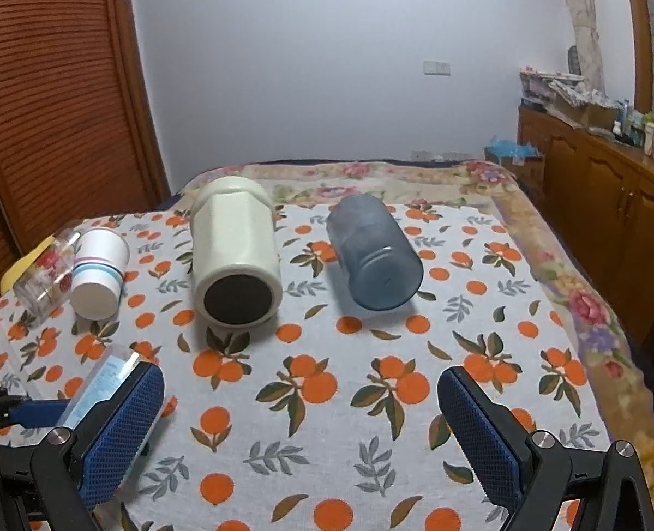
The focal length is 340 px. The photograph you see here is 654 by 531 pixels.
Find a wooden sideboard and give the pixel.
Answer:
(637, 192)

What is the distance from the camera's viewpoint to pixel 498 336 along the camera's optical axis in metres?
0.242

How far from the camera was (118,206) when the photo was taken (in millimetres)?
1078

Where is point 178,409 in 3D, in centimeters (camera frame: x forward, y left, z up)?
(20.1, 10.1, -10.0)

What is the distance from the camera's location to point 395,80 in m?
1.827

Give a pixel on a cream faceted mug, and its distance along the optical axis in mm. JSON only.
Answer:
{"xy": [237, 252], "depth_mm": 236}

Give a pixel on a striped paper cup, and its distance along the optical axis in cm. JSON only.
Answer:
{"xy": [97, 274], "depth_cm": 26.0}

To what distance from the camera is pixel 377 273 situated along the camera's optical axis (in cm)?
25.1

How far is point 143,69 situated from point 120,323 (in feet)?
7.787

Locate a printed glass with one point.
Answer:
(45, 274)

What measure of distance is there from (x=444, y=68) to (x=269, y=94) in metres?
1.128

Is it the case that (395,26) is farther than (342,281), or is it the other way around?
(395,26)

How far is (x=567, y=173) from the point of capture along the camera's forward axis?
1332 mm

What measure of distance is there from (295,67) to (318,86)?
7.42 inches

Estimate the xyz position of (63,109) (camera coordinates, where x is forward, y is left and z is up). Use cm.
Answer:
(73.4, 82.4, 50.6)

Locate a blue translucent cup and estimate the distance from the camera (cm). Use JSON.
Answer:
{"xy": [375, 255], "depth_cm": 24.8}

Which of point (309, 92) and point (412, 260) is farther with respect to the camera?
point (309, 92)

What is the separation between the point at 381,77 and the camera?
1.823 m

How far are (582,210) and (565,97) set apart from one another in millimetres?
563

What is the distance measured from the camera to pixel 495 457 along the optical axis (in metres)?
0.069

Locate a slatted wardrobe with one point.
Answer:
(10, 99)

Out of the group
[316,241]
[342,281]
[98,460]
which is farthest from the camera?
[316,241]

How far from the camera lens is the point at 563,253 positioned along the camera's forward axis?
0.751 m
